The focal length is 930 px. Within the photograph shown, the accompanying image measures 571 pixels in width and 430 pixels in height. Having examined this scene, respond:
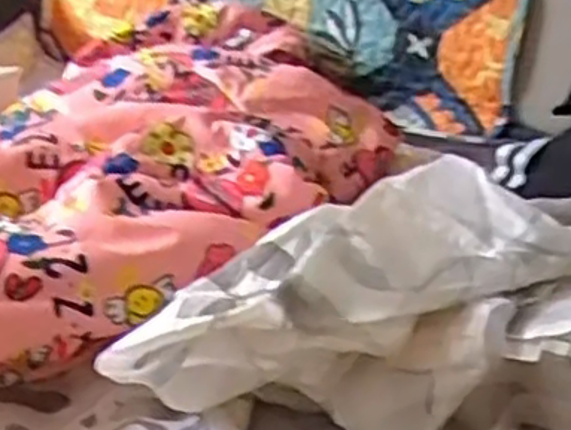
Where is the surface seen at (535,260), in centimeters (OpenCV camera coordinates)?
(17.9, 3.4, 69.1)

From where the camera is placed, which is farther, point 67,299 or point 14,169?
point 14,169

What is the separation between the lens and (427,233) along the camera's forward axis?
69.3 centimetres

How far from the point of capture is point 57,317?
65.4cm

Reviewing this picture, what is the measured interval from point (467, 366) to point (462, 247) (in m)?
0.097

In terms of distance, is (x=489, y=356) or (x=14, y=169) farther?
(x=14, y=169)

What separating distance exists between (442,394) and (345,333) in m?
0.077

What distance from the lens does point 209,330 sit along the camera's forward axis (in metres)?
0.596

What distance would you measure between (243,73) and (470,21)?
24.7cm

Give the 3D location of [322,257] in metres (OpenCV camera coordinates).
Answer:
(0.025, 0.029, 0.631)

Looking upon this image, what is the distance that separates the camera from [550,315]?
0.657 m

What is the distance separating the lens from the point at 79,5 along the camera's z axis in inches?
51.83

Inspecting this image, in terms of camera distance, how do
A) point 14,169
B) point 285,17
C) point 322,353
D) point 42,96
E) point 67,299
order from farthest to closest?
1. point 285,17
2. point 42,96
3. point 14,169
4. point 67,299
5. point 322,353

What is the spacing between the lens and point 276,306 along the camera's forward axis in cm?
60.1

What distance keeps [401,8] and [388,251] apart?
18.87 inches

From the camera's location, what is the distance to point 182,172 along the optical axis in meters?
0.806

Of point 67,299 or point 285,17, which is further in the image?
point 285,17

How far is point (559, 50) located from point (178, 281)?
508mm

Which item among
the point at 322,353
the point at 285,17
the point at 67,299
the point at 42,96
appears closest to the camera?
the point at 322,353

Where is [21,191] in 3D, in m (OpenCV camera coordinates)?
(-0.230, -0.021, 0.802)

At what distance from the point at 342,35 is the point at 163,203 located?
442mm

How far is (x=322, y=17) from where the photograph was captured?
1.139 m

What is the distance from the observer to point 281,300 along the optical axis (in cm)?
60.2
